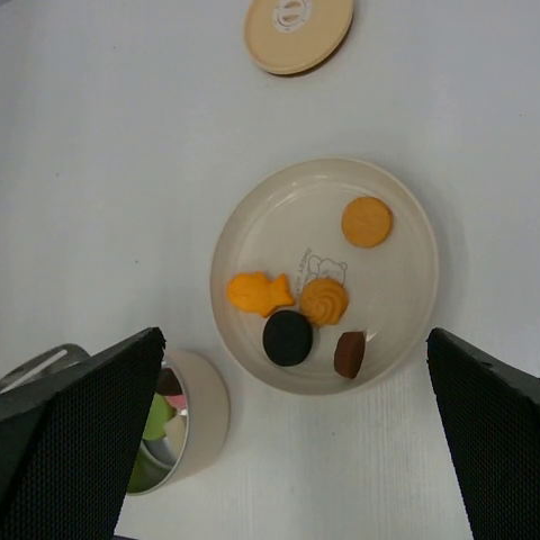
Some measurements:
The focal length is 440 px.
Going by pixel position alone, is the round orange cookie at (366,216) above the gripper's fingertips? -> yes
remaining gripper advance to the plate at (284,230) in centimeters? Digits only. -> 20.6
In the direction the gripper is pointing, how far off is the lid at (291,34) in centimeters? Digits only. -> 37.2
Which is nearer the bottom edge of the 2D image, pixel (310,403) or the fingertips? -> pixel (310,403)
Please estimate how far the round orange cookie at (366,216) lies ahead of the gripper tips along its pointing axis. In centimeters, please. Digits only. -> 18.7
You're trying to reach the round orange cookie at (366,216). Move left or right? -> right
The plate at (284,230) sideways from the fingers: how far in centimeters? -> 1.2 left
